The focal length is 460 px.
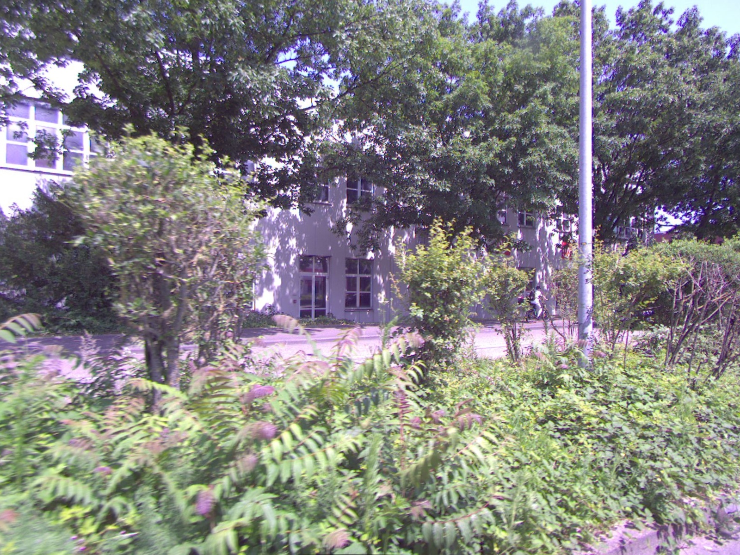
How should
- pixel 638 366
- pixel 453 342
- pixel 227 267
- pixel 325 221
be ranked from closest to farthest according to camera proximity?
pixel 227 267, pixel 453 342, pixel 638 366, pixel 325 221

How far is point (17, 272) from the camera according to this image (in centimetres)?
1344

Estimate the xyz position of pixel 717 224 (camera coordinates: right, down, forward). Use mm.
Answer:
(24467, -3578, 33113)

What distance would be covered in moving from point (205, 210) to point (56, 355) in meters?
9.85

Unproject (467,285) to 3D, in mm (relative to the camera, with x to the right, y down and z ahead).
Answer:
(870, 65, 4097)

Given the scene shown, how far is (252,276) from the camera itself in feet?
11.6

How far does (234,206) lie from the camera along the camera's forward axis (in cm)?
317

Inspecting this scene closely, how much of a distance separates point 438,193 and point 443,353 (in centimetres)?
1364

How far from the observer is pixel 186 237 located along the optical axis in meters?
2.67

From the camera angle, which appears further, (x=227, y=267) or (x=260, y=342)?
(x=260, y=342)

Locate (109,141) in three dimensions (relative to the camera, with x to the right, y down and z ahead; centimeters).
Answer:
(-170, -85, 292)

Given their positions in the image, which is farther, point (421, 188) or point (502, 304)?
point (421, 188)

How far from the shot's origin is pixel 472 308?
4.46 m

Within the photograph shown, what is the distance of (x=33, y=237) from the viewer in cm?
1443

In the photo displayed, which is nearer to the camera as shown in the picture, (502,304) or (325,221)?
(502,304)

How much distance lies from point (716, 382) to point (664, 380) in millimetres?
629

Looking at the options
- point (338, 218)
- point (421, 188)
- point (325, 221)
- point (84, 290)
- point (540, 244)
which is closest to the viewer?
point (84, 290)

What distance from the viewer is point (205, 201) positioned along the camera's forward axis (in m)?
2.68

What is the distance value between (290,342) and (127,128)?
10660 millimetres

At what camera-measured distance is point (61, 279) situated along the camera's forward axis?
519 inches

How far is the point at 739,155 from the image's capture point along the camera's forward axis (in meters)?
17.8

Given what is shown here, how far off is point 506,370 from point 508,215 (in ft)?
101

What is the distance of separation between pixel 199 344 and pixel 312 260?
23169 mm
